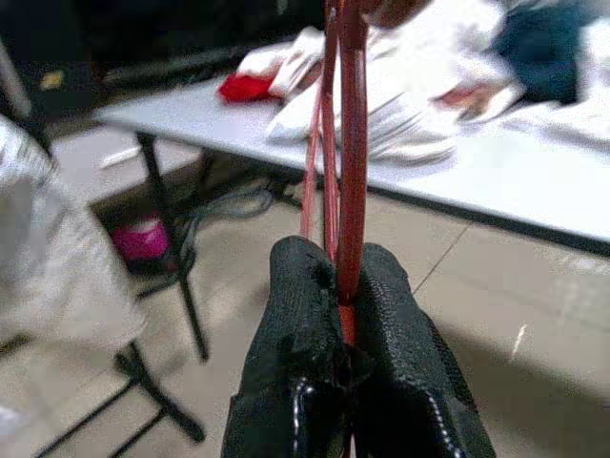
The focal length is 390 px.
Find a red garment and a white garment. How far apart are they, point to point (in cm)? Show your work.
Red garment: pixel (240, 88), depth ≈ 68.8 cm
White garment: pixel (64, 290), depth ≈ 60.9 cm
Difference across the image ≈ 43.4 cm
Depth difference = 68.8 - 60.9 = 7.9 cm
Total distance = sqrt(difference across the image^2 + depth difference^2) = sqrt(43.4^2 + 7.9^2) = 44.1 cm
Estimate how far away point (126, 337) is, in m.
0.68
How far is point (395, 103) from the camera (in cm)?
41.9
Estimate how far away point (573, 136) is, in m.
0.45
